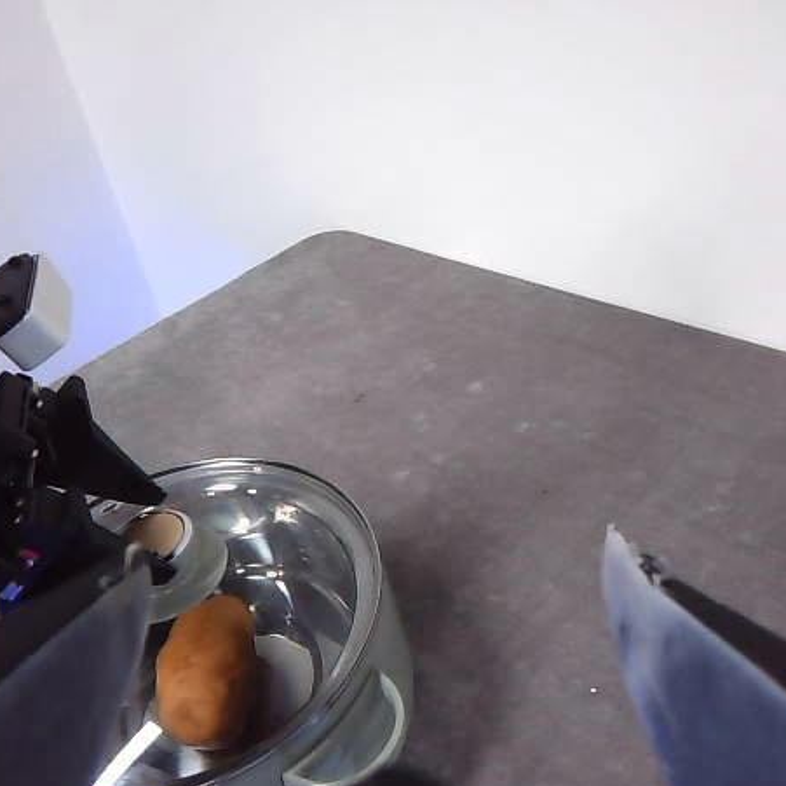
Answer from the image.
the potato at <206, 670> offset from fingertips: left 10 centimeters, down 23 centimeters and forward 26 centimeters
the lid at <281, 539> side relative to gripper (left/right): left
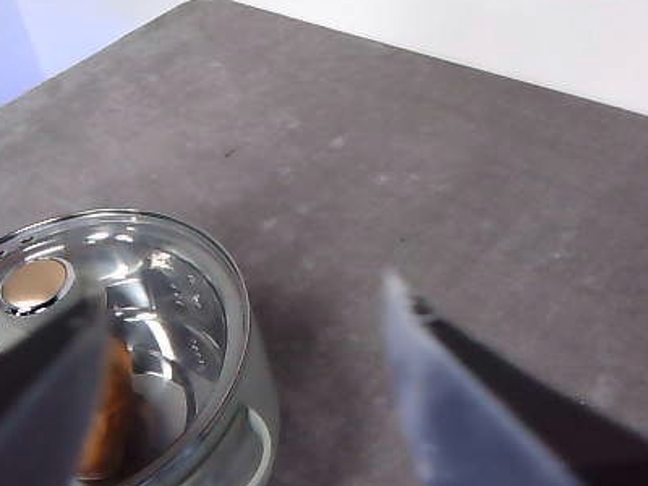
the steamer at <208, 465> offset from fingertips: left 2 centimeters, down 22 centimeters and forward 20 centimeters
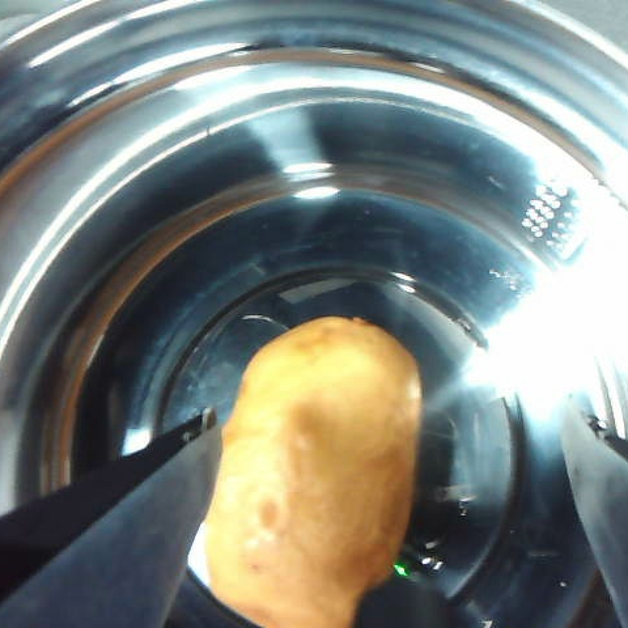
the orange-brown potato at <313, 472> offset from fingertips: left 2 centimeters, down 2 centimeters and forward 0 centimeters
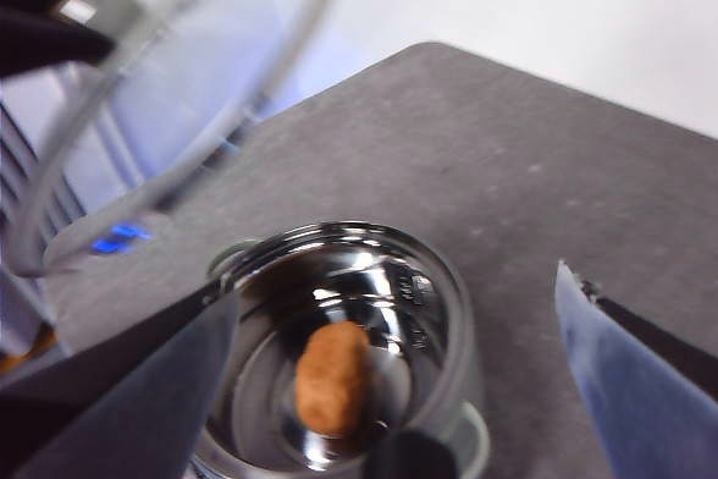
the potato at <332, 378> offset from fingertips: left 5 centimeters, down 22 centimeters and forward 23 centimeters
